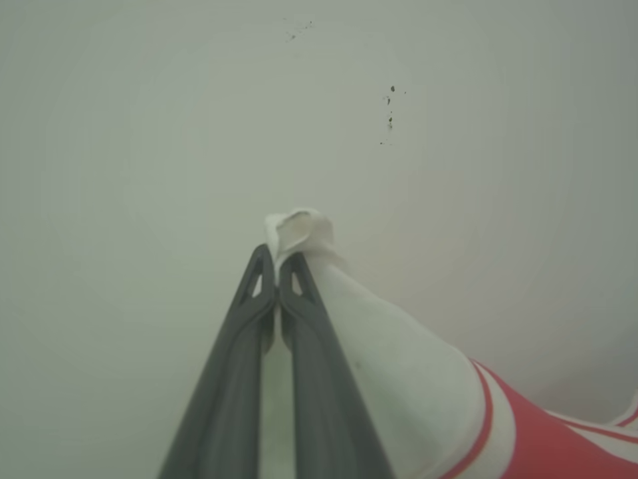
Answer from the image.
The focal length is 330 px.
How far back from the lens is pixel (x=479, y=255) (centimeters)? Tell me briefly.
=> Maybe 44.8 centimetres.
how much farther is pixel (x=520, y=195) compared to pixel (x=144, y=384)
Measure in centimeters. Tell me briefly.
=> 19.7 centimetres behind.
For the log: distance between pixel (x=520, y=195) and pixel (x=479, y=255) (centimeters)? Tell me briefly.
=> Straight line: 10.1 centimetres.
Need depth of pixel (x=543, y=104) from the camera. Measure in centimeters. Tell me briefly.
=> 45.7 centimetres from the camera.
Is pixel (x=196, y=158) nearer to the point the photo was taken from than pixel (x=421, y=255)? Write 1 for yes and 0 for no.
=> 1
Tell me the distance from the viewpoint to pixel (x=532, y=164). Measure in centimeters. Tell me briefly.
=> Estimated at 46.0 centimetres.
